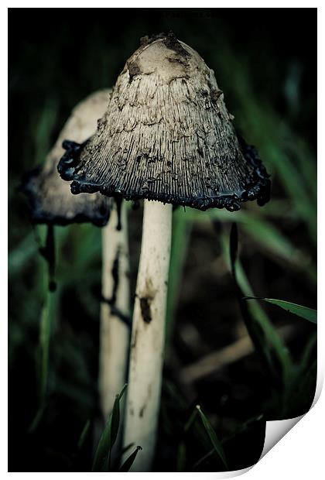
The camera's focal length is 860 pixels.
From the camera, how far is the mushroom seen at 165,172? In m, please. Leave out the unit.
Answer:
0.219
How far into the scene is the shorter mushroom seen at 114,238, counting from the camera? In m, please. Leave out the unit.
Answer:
0.284
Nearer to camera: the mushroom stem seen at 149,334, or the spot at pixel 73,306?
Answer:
mushroom stem seen at 149,334
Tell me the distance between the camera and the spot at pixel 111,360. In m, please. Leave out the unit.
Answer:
0.293
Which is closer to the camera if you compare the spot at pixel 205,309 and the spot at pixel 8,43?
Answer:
spot at pixel 8,43
